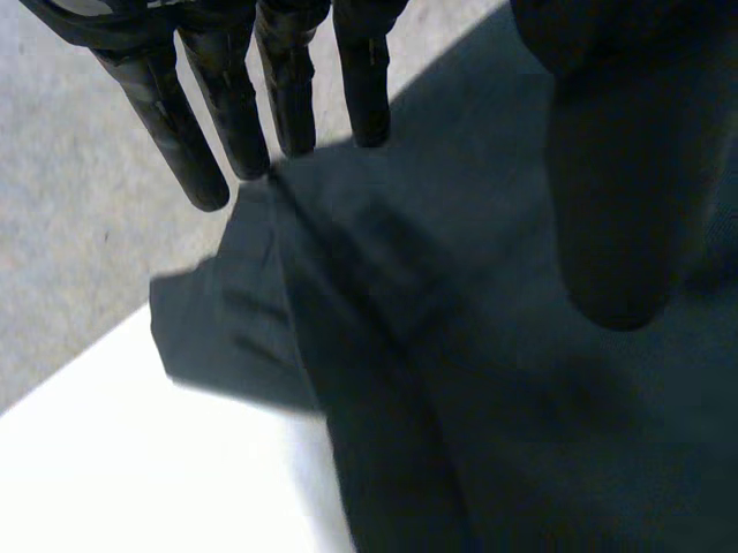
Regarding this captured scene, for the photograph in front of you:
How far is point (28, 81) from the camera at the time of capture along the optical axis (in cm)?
52.6

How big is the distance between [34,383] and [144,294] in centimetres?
17.2

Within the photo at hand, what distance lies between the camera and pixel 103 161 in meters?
0.577

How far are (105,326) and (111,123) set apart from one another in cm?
26.7

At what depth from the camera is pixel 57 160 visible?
0.552 m

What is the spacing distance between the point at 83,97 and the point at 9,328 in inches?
11.88

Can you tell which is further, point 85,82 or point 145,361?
point 85,82

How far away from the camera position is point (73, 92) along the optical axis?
549 mm

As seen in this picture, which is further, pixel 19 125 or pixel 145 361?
pixel 19 125

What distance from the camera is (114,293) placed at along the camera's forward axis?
0.610 m

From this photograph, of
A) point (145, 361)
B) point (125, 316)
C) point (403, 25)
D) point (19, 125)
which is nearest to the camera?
point (145, 361)

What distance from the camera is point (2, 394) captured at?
1.850 ft

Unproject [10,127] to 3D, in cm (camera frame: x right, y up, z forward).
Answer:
(-42.0, 17.9, 52.5)

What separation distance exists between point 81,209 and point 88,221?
0.69 inches

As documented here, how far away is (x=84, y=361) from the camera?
0.562 meters

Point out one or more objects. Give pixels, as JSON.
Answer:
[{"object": "cloth", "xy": [461, 380]}]

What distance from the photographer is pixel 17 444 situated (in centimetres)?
46.8

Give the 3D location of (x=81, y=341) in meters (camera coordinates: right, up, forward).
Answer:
(-0.385, -0.082, 0.598)
